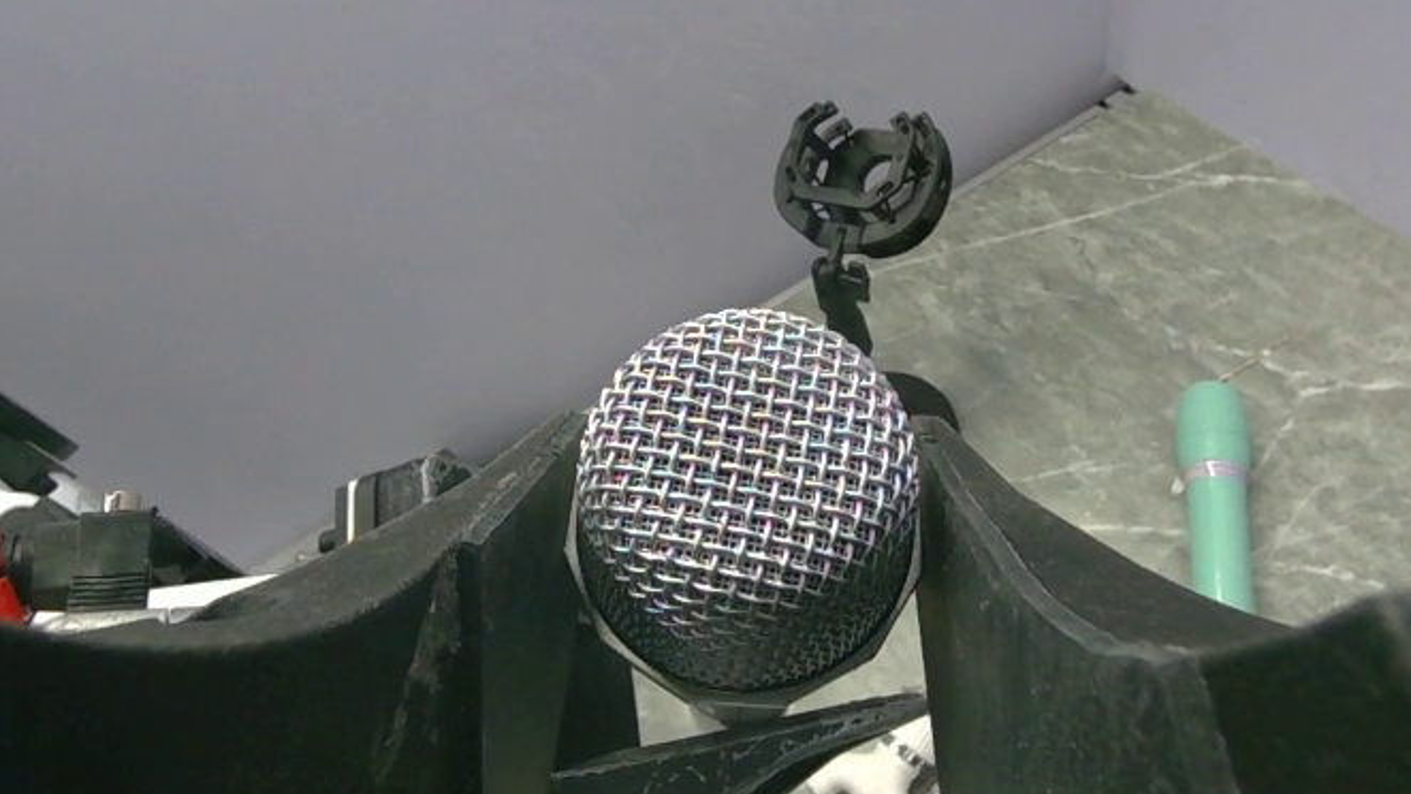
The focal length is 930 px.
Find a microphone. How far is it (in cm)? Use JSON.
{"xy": [746, 481], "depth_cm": 11.6}
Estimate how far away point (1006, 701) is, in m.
0.08
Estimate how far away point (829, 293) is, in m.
0.55
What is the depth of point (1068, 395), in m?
0.67
